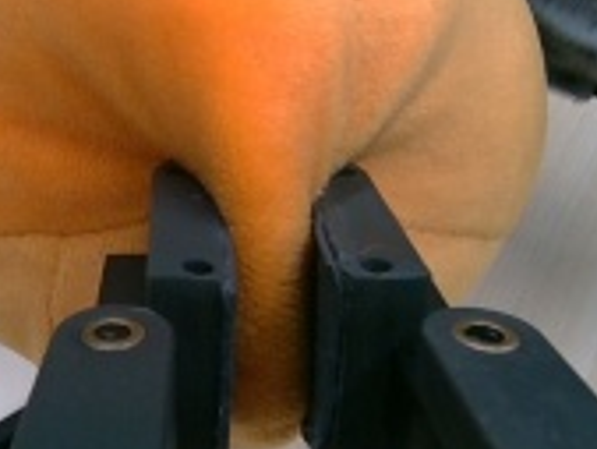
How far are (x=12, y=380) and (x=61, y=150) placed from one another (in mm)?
133

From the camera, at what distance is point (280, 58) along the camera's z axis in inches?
3.16

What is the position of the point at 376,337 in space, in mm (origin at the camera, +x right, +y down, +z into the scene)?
(7, 11, 80)

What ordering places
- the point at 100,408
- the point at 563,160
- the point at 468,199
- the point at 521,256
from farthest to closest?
1. the point at 563,160
2. the point at 521,256
3. the point at 468,199
4. the point at 100,408

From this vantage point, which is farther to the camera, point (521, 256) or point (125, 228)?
point (521, 256)

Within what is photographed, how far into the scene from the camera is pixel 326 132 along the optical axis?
3.42 inches

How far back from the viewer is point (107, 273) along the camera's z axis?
8.9cm

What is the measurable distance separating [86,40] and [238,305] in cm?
3.5

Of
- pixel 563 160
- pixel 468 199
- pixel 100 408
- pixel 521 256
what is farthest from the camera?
pixel 563 160

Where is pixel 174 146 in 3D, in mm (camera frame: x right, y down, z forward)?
(-15, -9, 90)

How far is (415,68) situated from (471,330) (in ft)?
0.107

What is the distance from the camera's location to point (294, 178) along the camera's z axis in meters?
0.085

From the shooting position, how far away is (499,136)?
11.8 centimetres

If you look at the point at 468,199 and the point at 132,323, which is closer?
the point at 132,323

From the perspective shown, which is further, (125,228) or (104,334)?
(125,228)

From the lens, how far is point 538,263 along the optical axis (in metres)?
0.309

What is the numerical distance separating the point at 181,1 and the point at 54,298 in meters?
0.053

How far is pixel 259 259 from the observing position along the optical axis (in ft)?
0.287

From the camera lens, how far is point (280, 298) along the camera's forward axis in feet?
0.293

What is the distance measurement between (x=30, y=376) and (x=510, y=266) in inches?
7.14

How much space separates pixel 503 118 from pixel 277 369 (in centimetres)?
5.1

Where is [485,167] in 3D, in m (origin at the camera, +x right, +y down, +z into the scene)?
(0.028, -0.009, 0.122)

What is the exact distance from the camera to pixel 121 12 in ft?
0.267
